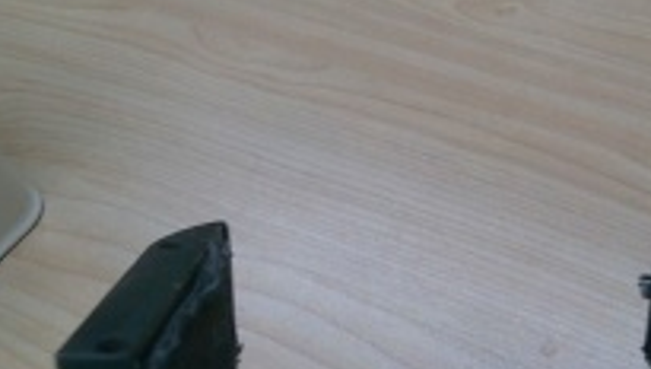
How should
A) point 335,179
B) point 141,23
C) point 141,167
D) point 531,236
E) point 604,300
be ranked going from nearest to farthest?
point 604,300 → point 531,236 → point 335,179 → point 141,167 → point 141,23

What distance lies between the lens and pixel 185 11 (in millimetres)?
347

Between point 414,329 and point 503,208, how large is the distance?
5.5 cm

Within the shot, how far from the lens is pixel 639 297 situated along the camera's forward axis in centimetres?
20.5

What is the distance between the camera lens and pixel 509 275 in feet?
0.717

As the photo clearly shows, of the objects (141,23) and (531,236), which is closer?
(531,236)

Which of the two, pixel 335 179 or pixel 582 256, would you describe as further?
pixel 335 179

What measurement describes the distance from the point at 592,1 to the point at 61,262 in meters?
0.243

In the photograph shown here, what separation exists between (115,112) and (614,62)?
0.210 metres

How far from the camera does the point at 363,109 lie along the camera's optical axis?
0.919 feet

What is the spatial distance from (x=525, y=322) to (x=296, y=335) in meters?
0.072

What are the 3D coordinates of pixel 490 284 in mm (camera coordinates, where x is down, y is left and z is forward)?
(32, -53, 218)

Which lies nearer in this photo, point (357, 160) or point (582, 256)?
point (582, 256)

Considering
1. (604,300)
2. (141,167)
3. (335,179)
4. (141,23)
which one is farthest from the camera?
(141,23)

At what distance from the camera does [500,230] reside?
0.230 m

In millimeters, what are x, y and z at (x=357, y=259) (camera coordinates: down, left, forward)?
(26, -11, 233)

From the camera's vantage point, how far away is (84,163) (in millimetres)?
288

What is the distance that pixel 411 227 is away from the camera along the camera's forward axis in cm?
23.8

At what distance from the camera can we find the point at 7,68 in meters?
0.342

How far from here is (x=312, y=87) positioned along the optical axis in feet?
0.964

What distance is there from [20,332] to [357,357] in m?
0.116

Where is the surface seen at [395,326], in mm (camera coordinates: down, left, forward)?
(45, -22, 214)

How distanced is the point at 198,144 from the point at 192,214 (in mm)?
36
